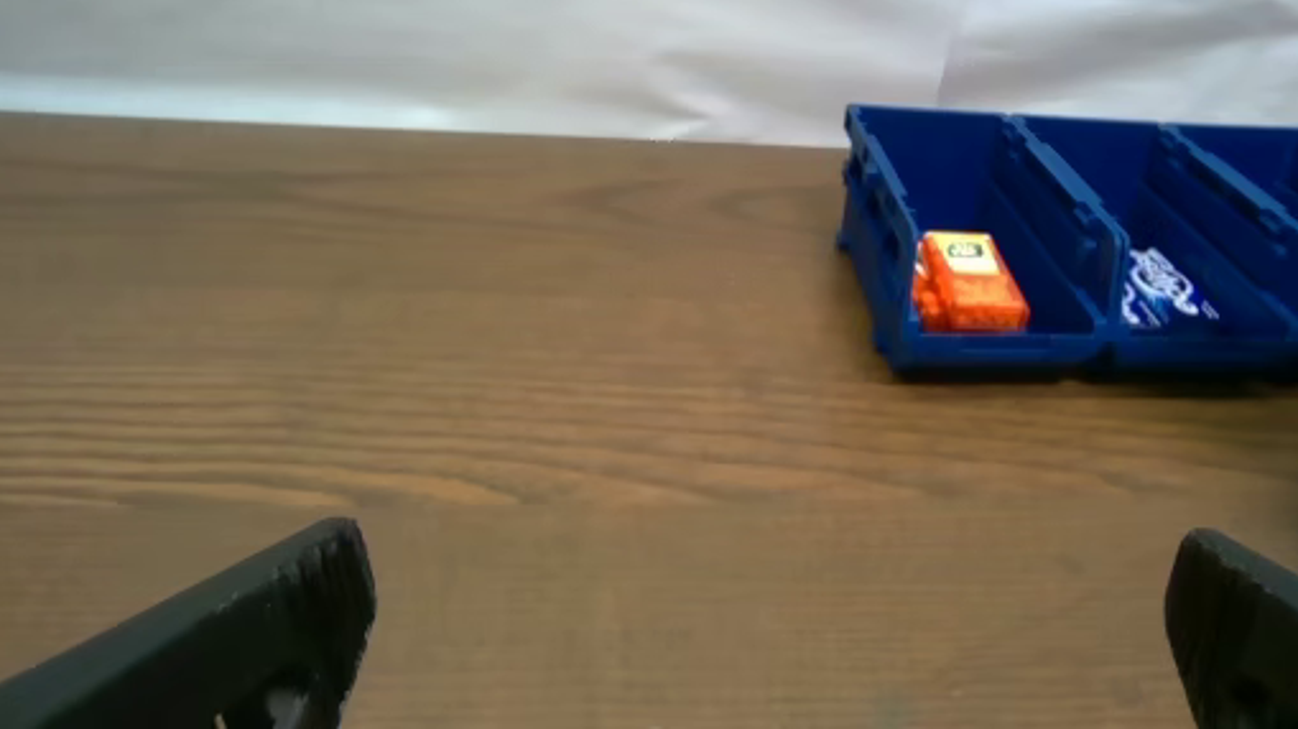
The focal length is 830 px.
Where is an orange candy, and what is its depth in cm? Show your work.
Position in the image: (970, 284)
Edge pixels: (926, 281), (1013, 281)
Apparent span = 1013 - 926 = 87 px
Physical span: about 4.2 cm
Depth = focal length * physical span / apparent span = 830 * 4.2 / 87 = 40.1 cm
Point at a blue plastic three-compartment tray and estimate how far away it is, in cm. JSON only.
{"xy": [1294, 233], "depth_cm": 39.2}
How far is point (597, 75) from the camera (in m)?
0.590
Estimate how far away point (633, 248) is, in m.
0.487
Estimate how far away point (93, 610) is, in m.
0.265
